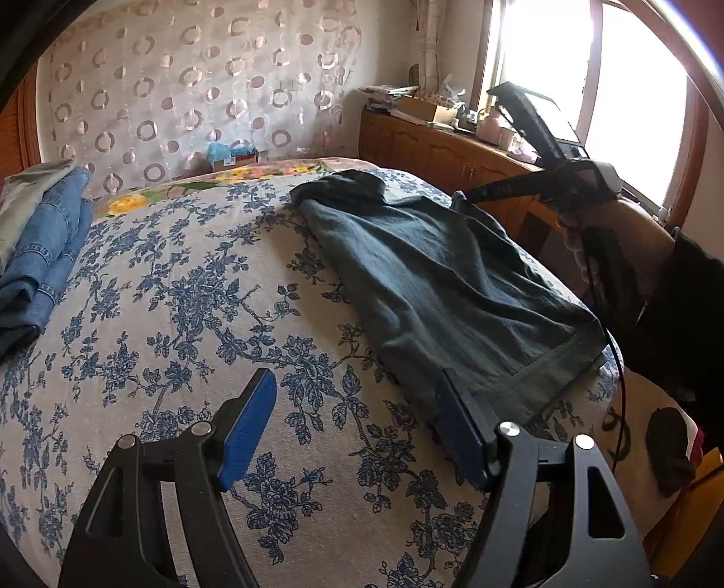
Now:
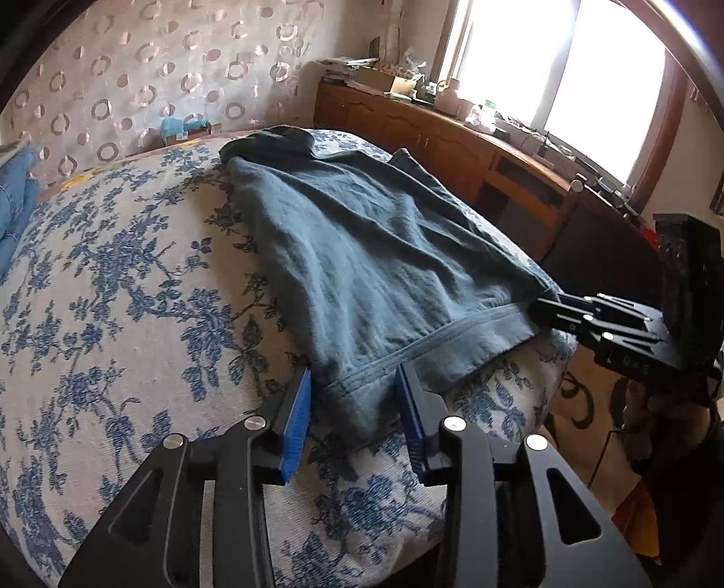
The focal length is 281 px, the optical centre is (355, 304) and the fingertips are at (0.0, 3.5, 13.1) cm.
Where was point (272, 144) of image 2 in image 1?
[344, 189]
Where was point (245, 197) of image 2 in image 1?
[331, 245]
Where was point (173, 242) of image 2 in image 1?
[257, 285]
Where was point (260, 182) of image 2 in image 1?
[344, 230]
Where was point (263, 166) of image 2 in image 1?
[340, 212]
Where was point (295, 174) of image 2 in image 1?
[371, 220]
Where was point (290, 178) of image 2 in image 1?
[370, 226]
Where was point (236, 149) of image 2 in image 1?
[308, 192]
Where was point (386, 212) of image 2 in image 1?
[457, 260]
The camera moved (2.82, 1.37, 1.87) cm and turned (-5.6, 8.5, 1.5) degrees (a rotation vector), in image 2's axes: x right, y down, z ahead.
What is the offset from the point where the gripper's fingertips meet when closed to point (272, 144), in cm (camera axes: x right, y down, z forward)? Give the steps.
In image 1: (344, 189)
Lens distortion: too large to triangulate
Estimated depth ≈ 24.3 cm
Right of the camera ≈ -8.4 cm
Down from the camera ≈ -16.2 cm
From the fingertips = (right, down, depth) − fingertips = (-8.4, -16.2, 24.3) − (0.0, 3.5, 13.1) = (-8.4, -19.7, 11.2) cm
Would the fingertips close on that exact spot? no
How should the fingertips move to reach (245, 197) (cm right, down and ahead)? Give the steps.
In image 1: (331, 245)
Lens distortion: too large to triangulate
Estimated depth ≈ 19.0 cm
Right of the camera ≈ -8.3 cm
Down from the camera ≈ -8.1 cm
From the fingertips = (right, down, depth) − fingertips = (-8.3, -8.1, 19.0) − (0.0, 3.5, 13.1) = (-8.3, -11.6, 5.9) cm
Would the fingertips close on that exact spot? no
